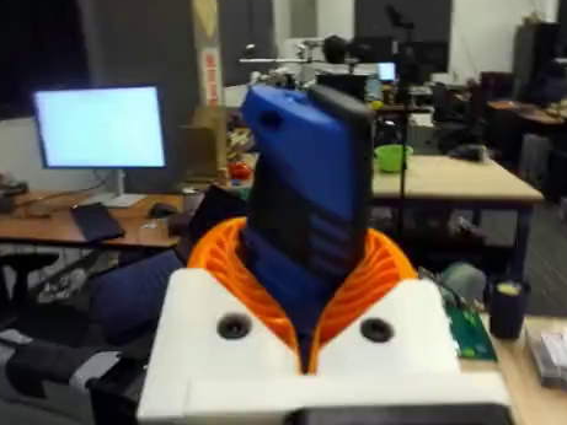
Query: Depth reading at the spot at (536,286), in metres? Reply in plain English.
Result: The camera is 2.95 m from the spot at (536,286).
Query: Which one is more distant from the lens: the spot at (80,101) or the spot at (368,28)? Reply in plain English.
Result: The spot at (368,28), I'd say.
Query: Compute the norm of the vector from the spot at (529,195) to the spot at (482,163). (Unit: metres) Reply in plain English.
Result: 0.70 m or so.
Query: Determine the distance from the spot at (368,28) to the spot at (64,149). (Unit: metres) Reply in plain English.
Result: 5.21 m or so.
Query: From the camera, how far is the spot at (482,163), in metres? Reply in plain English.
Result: It's roughly 2.81 m from the lens.
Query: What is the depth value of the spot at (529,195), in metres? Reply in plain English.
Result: About 2.15 m.
